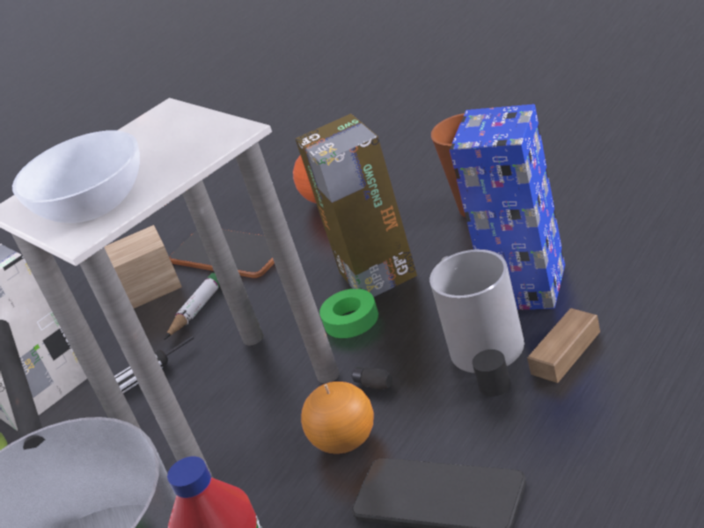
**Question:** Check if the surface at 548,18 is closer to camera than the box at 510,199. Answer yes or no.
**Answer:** no

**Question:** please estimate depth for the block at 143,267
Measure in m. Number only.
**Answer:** 1.32

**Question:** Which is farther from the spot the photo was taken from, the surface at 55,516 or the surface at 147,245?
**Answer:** surface at 147,245

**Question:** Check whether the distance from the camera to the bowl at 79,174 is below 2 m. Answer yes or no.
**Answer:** yes

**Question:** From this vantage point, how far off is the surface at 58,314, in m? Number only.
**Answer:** 1.04

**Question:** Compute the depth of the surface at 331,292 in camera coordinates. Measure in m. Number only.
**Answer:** 1.26

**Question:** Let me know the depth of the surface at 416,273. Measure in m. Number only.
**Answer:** 1.24

